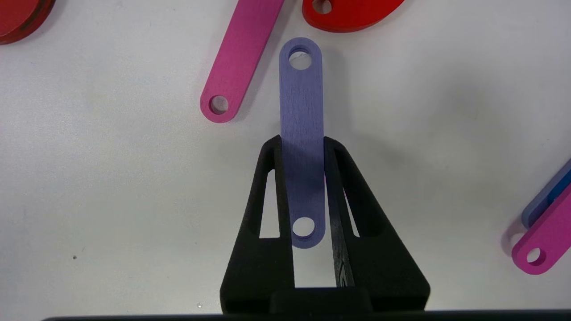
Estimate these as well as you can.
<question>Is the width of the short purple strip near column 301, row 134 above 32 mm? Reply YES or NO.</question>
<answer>NO</answer>
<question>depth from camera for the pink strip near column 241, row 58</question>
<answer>Estimated at 129 mm.</answer>
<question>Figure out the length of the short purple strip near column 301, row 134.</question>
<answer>86 mm, roughly.</answer>
